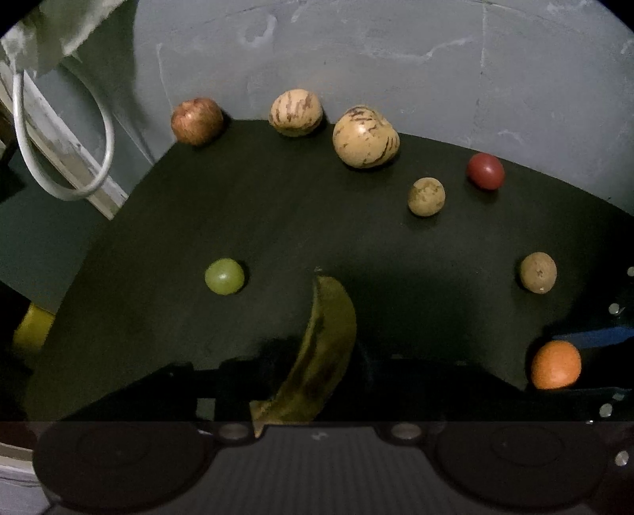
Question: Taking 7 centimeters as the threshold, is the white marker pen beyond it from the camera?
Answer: I can't tell, because I don't see any white marker pen.

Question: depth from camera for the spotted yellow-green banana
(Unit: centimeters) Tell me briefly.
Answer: Somewhere near 14.4 centimeters.

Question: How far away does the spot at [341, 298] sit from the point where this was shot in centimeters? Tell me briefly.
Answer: 16.5 centimeters.

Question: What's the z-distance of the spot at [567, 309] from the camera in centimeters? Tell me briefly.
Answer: I'd estimate 14.8 centimeters.

